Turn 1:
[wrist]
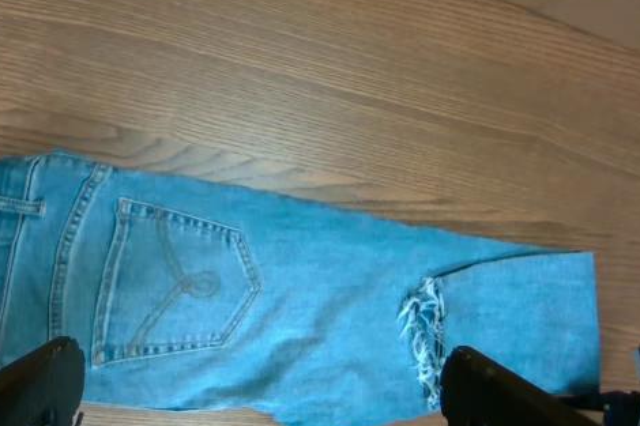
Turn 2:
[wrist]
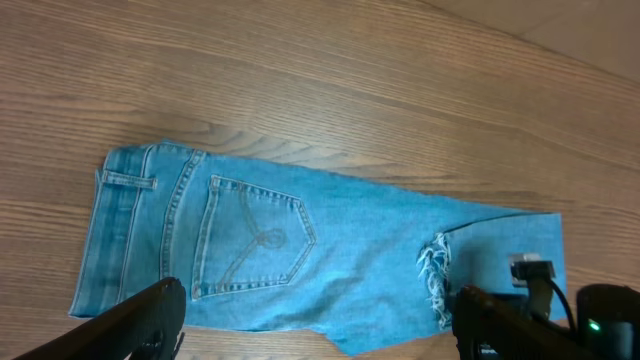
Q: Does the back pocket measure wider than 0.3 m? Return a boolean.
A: false
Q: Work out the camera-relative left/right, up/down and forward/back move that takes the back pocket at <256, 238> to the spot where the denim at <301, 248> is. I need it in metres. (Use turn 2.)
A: 0.057 to the right / 0.016 down / 0.017 forward
